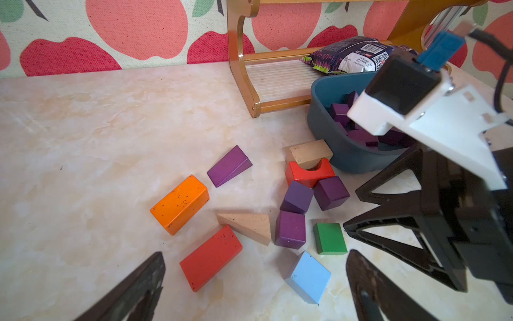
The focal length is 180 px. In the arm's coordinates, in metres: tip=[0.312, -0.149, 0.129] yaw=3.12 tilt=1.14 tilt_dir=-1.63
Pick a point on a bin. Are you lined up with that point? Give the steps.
Bin: pixel (346, 158)
Spot straight below the gripper: (245, 283)
Offset right in the picture ≈ 0.136 m
Offset up in the picture ≈ 0.132 m
Picture right, in the arm's axes = (cos(yaw), sin(yaw)) = (cos(3.12), sin(3.12)) = (-1.000, 0.022)
Picture up, in the arm's axes = (-sin(yaw), cos(yaw)) = (-0.022, -1.000)
Move = offset right · picture right + offset up · picture up = 0.136 · (-1.000, 0.022) + 0.132 · (-0.022, -1.000) = (-0.139, -0.129) m
New position = tip + move = (0.312, -0.149) + (-0.139, -0.129) = (0.173, -0.278) m
Distance to move = √((-0.139)² + (-0.129)²) = 0.190 m
Lined up (within 0.02 m)? 0.190 ≥ 0.02, so no
